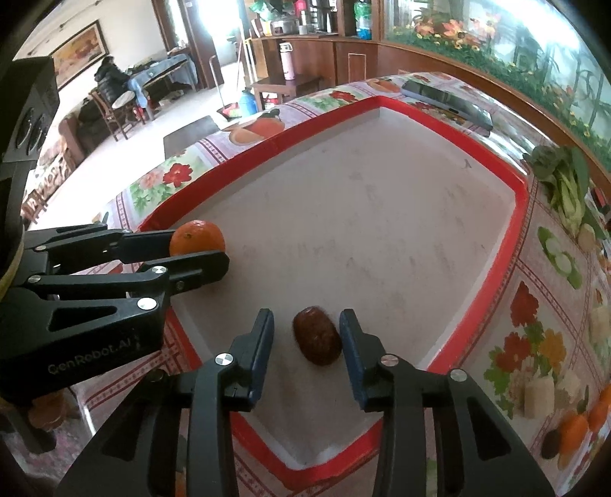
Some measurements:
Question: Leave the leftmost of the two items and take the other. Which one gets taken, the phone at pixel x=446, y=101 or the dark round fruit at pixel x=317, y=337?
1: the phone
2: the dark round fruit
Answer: 1

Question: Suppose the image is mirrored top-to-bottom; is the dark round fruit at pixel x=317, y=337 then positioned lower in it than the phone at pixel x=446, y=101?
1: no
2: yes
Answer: 1

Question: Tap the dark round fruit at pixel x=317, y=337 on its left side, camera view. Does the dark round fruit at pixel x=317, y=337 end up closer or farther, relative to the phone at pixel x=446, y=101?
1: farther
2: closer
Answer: 2

